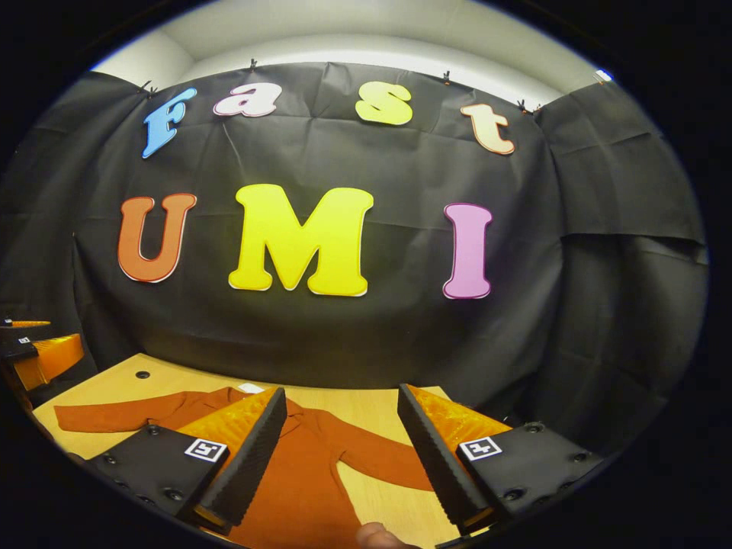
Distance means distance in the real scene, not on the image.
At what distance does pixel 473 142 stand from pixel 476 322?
680 millimetres

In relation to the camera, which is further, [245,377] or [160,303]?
[245,377]

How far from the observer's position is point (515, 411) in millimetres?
718

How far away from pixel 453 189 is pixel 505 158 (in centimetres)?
29.4

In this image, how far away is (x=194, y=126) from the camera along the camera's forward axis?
1.594 feet

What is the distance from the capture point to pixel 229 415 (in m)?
0.087

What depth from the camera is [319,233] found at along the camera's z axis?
0.599 metres

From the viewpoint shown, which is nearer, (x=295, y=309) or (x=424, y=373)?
(x=295, y=309)

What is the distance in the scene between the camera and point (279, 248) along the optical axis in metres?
0.585

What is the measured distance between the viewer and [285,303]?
59.4cm

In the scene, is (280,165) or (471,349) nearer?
(280,165)

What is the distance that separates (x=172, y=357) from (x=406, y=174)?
1.004 meters

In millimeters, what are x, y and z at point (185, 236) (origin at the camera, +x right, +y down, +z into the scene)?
(-493, -124, 535)

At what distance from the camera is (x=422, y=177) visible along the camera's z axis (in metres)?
0.651

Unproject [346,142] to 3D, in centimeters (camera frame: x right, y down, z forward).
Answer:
(-4.7, -43.3, 61.0)

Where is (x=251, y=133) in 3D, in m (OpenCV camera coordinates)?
(-0.320, -0.474, 0.543)

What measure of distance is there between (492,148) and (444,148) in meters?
0.202

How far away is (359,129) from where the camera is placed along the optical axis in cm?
61.5

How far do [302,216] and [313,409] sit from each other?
0.570m

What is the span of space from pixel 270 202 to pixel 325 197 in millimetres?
144

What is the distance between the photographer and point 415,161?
64.7 cm
